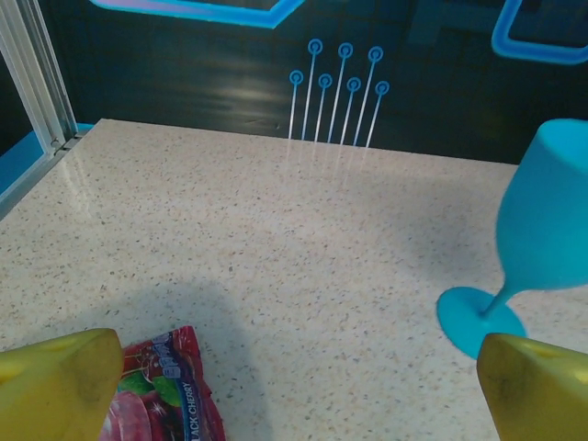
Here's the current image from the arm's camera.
- If the image were flipped so that left becomes right, which side of the blue goblet @ <541, 230> would the red snack packet @ <161, 390> be on, left or right?
- right
- In a top-to-bottom list of what's in the photo, would the red snack packet @ <161, 390> be placed ahead of the blue goblet @ <541, 230>?
- no
- Loading items starting from the right side of the image, is the blue goblet @ <541, 230> loaded after or before the red snack packet @ <161, 390>?
- before
